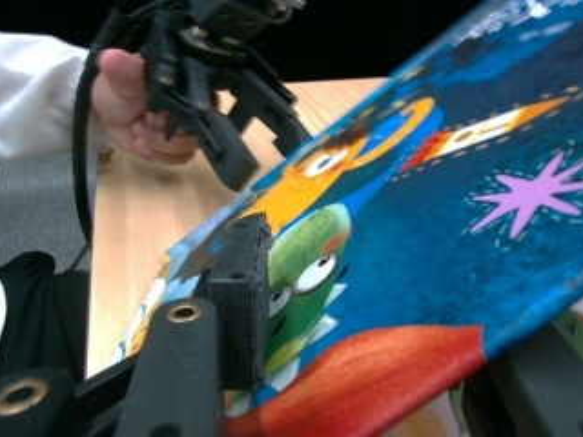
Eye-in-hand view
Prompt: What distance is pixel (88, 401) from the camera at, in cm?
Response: 6.0

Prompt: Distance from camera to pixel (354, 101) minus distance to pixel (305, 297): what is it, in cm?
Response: 42.8

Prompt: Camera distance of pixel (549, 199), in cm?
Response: 6.5

